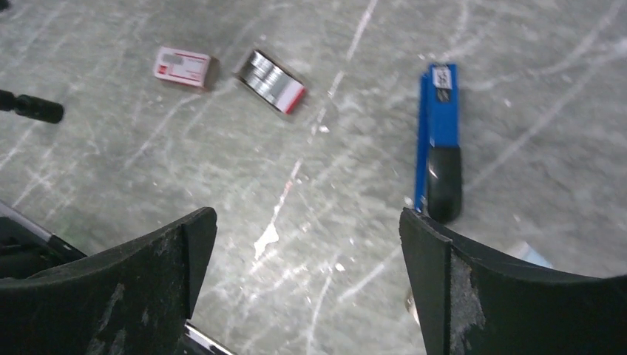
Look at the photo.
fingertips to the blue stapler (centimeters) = 15.1
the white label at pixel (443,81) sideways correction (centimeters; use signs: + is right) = 11.4
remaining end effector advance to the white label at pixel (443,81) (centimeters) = 16.2
